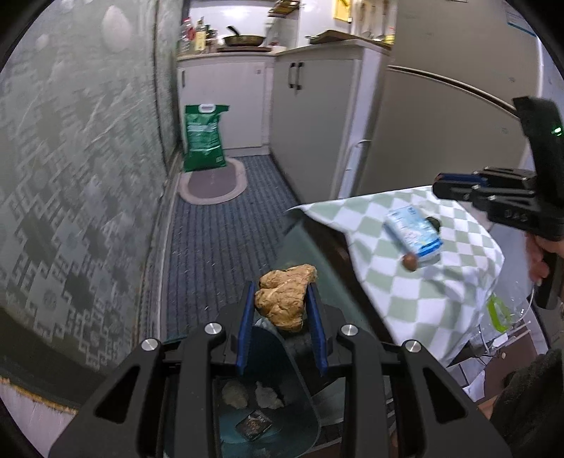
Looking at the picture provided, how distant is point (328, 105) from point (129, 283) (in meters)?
0.775

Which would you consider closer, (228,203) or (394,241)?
(394,241)

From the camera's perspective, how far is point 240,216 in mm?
944

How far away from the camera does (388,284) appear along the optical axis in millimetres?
180

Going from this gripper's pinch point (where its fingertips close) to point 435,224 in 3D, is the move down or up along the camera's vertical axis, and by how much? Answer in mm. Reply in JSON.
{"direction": "up", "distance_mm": 46}

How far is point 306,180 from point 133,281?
748 millimetres

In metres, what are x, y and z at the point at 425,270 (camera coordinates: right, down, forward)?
(0.160, 0.041, 0.196)

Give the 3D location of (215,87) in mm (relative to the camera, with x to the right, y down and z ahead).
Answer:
(-386, -873, 1041)

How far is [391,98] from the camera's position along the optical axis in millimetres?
417

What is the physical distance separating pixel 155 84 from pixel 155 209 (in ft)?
1.726

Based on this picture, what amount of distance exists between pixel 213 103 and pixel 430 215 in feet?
4.276

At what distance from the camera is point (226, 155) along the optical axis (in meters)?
1.386

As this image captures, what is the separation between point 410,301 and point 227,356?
16.5 cm

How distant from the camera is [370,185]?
0.594m

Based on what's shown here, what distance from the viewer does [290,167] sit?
1070mm

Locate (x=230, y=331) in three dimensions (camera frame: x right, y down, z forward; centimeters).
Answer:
(-2.0, 3.9, 7.9)

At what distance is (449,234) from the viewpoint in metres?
0.247

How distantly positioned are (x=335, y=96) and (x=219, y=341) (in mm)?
696

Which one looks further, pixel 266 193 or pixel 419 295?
pixel 266 193

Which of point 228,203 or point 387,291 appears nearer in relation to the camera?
point 387,291

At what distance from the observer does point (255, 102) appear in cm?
117.7

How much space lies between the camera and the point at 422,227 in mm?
231

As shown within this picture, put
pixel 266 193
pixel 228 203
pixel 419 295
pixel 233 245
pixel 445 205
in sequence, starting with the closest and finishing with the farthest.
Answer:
pixel 419 295 < pixel 445 205 < pixel 233 245 < pixel 228 203 < pixel 266 193

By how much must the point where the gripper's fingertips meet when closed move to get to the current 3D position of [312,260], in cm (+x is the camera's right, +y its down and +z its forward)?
(3.8, -0.3, 11.5)

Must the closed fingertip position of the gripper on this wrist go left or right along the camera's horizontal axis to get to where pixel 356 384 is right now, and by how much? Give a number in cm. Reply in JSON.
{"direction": "right", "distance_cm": 2.3}

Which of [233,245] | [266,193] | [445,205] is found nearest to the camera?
[445,205]

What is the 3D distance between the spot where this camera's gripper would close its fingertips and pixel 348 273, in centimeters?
8.9
